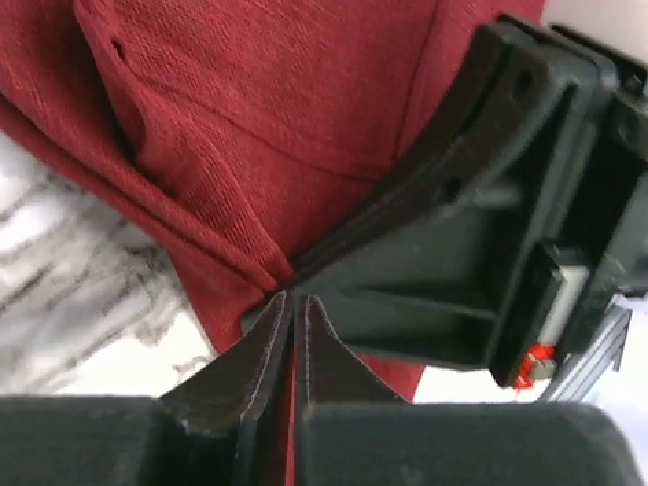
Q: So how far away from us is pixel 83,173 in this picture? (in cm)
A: 12.9 cm
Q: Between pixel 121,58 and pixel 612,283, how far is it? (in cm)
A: 14.2 cm
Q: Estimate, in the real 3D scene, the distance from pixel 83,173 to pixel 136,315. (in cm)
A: 4.8 cm
